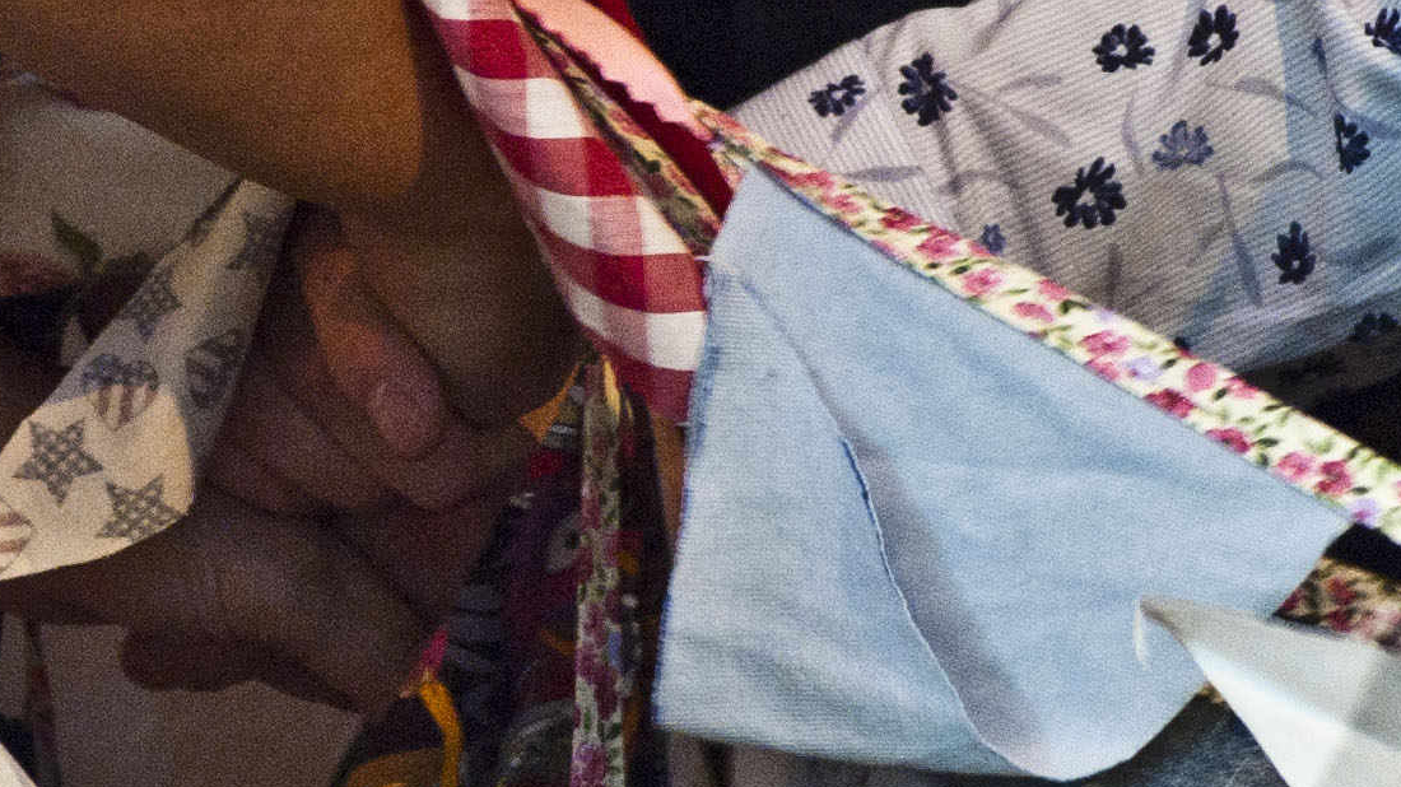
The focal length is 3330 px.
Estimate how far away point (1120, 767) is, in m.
0.728
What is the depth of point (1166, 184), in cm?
83.5
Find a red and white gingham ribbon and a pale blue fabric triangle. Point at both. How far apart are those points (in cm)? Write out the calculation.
Red and white gingham ribbon: pixel (561, 175), depth ≈ 79.1 cm
Pale blue fabric triangle: pixel (936, 524), depth ≈ 74.0 cm
Gap in the image plane ≈ 11.5 cm
Depth gap = 79.1 - 74.0 = 5.1 cm
Total distance = √(gap in the image plane² + depth gap²) = √(11.5² + 5.1²) = 12.6 cm
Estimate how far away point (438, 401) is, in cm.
89.1
